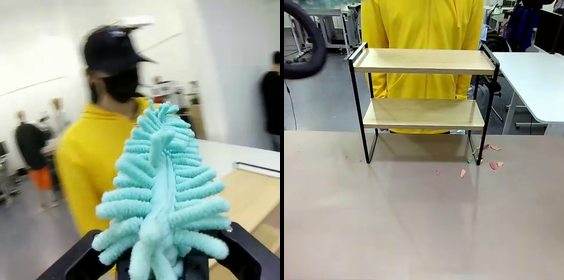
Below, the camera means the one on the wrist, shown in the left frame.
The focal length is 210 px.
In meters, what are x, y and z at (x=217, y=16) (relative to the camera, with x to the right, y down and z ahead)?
(0.752, -1.248, 1.764)

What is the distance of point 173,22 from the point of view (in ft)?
11.926

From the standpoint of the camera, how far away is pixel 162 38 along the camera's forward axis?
4049 millimetres

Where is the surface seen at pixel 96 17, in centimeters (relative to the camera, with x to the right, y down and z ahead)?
(-154.5, -419.3, 630.7)

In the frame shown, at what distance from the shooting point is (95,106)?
2.093 ft

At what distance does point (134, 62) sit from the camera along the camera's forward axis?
54.7cm

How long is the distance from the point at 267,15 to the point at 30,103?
6267mm

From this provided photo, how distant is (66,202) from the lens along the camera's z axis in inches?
137.83

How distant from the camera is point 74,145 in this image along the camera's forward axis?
574mm

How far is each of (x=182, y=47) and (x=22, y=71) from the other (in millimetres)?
4750

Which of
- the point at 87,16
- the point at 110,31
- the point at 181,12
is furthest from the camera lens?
the point at 87,16

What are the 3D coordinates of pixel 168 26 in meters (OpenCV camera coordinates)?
(0.537, -2.262, 3.778)

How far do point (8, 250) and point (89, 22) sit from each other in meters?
6.805

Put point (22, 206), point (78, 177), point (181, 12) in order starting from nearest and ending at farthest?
1. point (78, 177)
2. point (181, 12)
3. point (22, 206)

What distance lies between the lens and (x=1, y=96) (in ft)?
17.366

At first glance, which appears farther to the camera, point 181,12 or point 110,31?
point 181,12

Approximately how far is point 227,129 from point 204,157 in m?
0.521

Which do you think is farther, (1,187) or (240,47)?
(1,187)

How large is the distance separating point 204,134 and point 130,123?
1805mm

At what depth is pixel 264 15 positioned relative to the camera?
88.45 inches

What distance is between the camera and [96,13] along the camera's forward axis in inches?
247.18

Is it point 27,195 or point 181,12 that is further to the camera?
point 27,195

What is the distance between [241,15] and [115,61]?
7.508 ft
